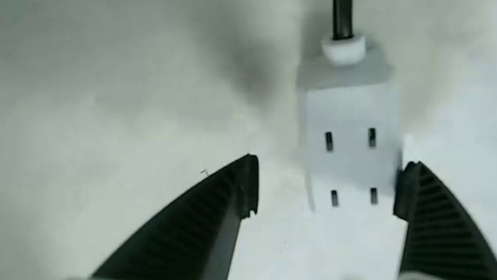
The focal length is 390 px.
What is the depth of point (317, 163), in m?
0.122
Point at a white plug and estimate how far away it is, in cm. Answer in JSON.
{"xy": [352, 143], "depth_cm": 11.7}
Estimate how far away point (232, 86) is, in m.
0.139
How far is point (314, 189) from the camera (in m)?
0.126
